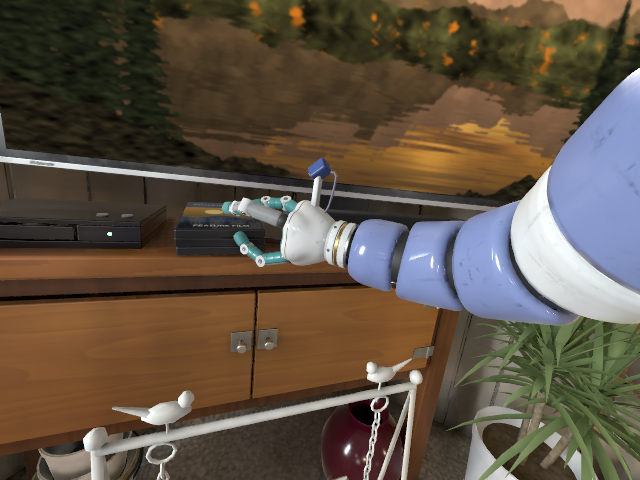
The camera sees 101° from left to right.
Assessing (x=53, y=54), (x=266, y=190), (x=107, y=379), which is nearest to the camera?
(x=107, y=379)

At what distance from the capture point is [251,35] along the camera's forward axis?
50.4cm

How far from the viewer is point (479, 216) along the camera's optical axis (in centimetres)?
22.3

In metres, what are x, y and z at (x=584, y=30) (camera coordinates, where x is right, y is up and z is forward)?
(0.560, 0.443, 0.557)

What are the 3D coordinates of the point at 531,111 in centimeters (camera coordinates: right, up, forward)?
(47.2, 28.7, 58.7)

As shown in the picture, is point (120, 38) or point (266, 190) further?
point (266, 190)

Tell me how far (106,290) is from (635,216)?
0.546 m

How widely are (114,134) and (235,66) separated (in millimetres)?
275

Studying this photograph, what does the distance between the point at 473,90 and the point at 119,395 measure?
88.8cm

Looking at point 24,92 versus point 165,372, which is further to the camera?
point 24,92

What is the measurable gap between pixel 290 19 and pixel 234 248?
1.476ft

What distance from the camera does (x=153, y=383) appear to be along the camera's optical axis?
0.448 meters

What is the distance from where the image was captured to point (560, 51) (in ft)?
1.845

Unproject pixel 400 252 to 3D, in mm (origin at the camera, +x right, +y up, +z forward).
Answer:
(88, -14, 286)

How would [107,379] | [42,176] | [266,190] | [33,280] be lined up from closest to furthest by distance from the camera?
[33,280]
[107,379]
[42,176]
[266,190]

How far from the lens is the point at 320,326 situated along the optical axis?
0.532 meters

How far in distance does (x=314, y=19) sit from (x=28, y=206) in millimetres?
601

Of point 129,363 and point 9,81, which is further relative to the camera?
point 9,81

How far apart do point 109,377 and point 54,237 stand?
0.764ft

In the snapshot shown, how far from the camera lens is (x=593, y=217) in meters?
0.102

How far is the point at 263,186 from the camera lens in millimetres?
571

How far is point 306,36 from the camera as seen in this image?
20.18 inches

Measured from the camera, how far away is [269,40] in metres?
0.508
